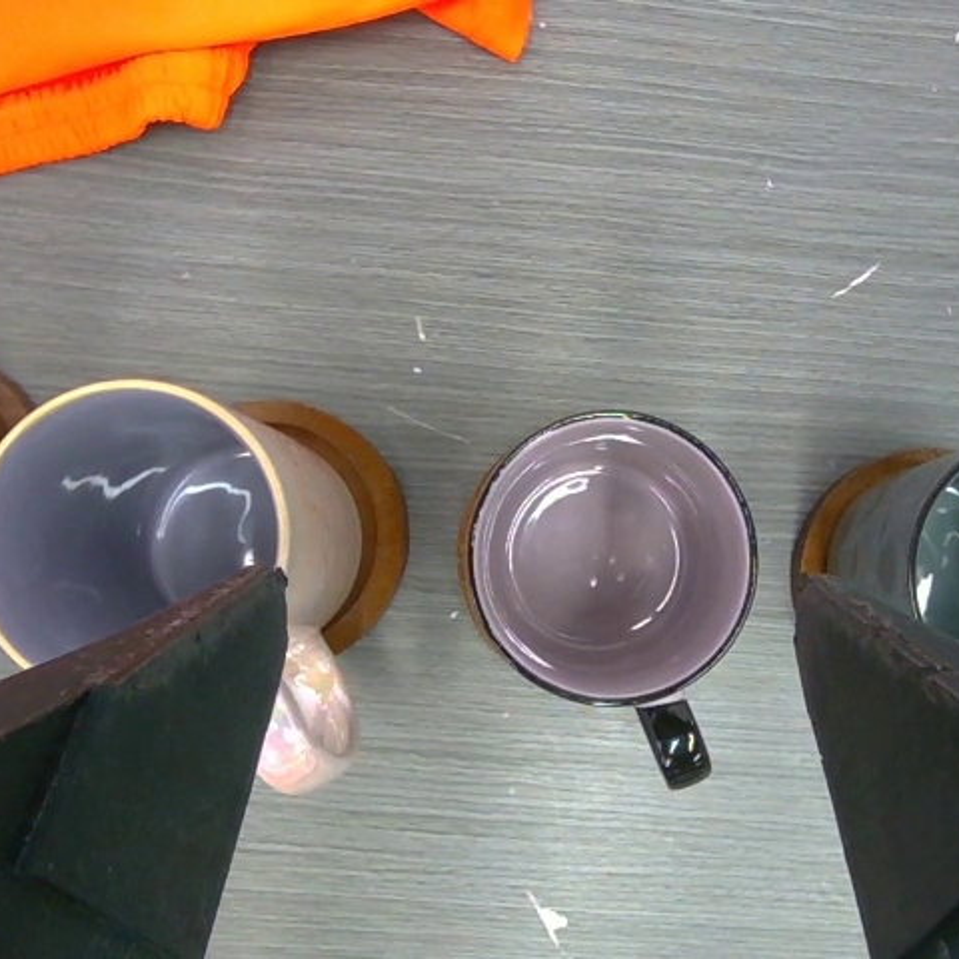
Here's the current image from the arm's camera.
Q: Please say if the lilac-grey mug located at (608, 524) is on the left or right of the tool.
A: right
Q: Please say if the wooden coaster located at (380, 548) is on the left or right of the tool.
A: left
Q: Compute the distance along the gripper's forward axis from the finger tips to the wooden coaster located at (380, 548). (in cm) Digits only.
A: 11.7
